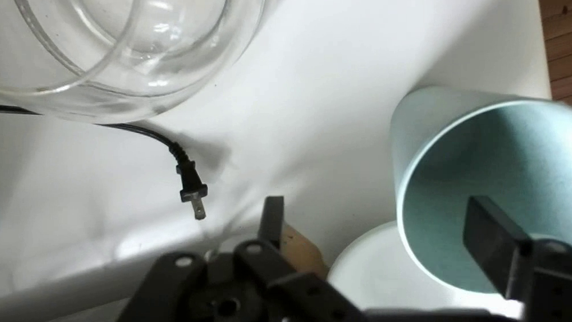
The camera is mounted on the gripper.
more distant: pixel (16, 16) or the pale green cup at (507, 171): pixel (16, 16)
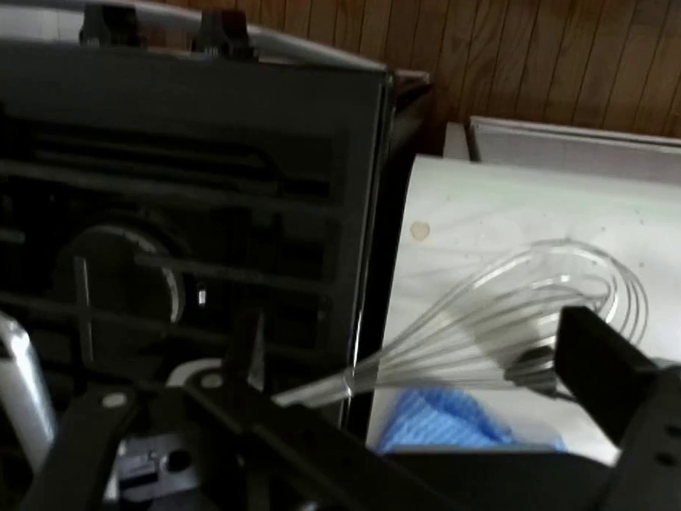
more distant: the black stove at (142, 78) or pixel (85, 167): pixel (85, 167)
